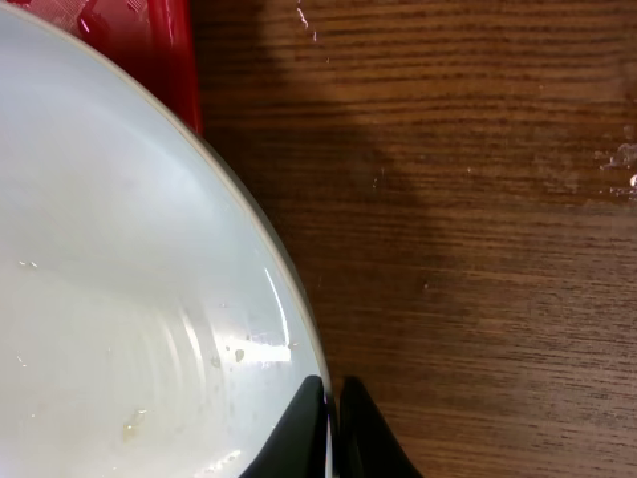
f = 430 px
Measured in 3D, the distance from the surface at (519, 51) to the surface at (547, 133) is 2.1 cm.
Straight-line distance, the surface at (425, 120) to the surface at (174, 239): 6.9 cm.
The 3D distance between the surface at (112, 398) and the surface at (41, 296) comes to 3.5 cm.
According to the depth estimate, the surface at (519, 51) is 10.0 cm from the camera.
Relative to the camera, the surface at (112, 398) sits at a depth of 12.4 cm.
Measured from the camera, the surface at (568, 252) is 11.2 cm away.
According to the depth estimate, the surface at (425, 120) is 10.8 cm from the camera.
